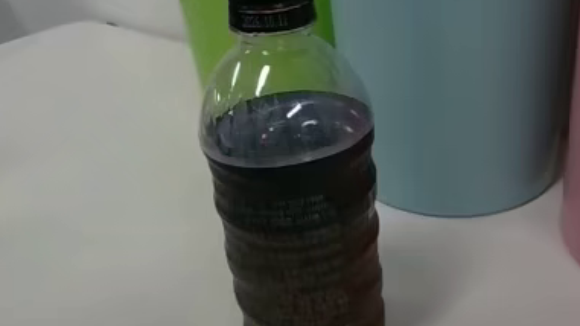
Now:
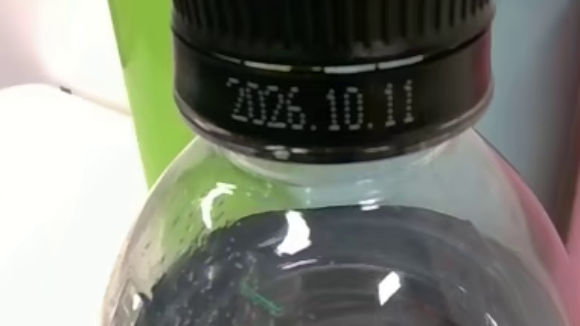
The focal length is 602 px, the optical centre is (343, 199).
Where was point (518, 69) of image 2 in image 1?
out of view
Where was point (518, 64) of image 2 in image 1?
out of view
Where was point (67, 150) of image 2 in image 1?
[120, 69]
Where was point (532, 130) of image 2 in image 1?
out of view
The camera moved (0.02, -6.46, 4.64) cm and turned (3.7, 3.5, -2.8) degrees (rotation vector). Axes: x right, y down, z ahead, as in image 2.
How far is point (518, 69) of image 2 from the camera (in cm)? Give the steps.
In image 1: out of view, so can't triangulate
Estimated depth ≈ 24.4 cm
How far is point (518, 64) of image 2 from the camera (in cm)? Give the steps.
In image 1: out of view, so can't triangulate
Estimated depth ≈ 24.3 cm
